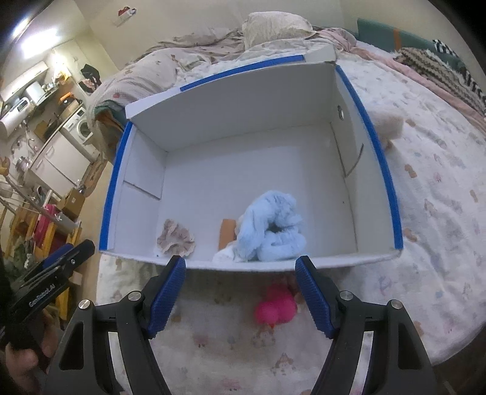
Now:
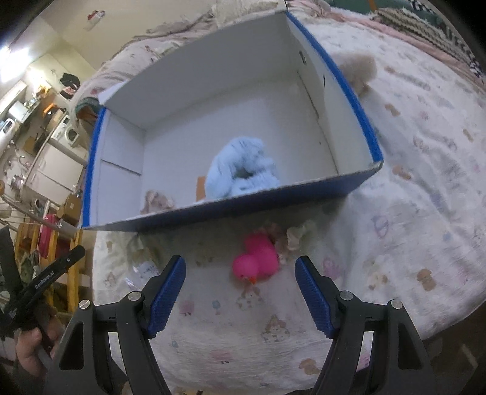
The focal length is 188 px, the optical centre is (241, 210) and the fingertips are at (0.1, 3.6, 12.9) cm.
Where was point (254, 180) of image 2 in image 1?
[283, 236]
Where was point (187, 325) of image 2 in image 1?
[200, 355]
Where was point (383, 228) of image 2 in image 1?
[386, 287]
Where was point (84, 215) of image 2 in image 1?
[102, 236]
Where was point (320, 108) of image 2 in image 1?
[348, 167]
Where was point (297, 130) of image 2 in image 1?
[324, 186]
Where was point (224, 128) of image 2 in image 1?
[253, 171]
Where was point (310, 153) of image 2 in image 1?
[333, 213]
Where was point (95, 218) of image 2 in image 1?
[112, 241]
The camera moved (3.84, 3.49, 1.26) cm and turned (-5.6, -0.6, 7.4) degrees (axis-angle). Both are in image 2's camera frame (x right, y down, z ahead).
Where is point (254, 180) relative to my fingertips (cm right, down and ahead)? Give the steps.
Match in image 1: (283, 236)
Lens distortion: small
Corrected for the turn = (283, 236) rotated by (5.6, 0.6, -7.4) degrees = (287, 212)
Disparity in x = 287 - 254 = 33 px
Pixels from centre = 287 - 241 = 46 px
Depth = (focal length * move right - pixels from centre * move ahead) / disparity = (188 * 3.84 - 46 * 1.26) / 33 = (721.92 - 57.96) / 33 = 663.96 / 33 = 20.1 cm
Right of the camera = (x - centre x) * depth / focal length = (254 - 241) * 20.1 / 188 = 1.4 cm
Down from the camera = (y - centre y) * depth / focal length = (180 - 210) * 20.1 / 188 = -3.2 cm
From the fingertips = (right, down, depth) - fingertips = (1.4, -3.2, 20.1) - (0.1, 3.6, 12.9) = (1.3, -6.8, 7.2) cm
If I closed now, would that point be between the fingertips? no
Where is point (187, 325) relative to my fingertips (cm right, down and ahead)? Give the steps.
Match in image 1: (200, 355)
Lens distortion: too large to triangulate
Depth by eye ≈ 19.6 cm
Right of the camera ≈ -6.8 cm
Down from the camera ≈ 14.4 cm
From the fingertips = (right, down, depth) - fingertips = (-6.8, 14.4, 19.6) - (0.1, 3.6, 12.9) = (-6.9, 10.8, 6.7) cm
If I closed now, would that point be between the fingertips? no
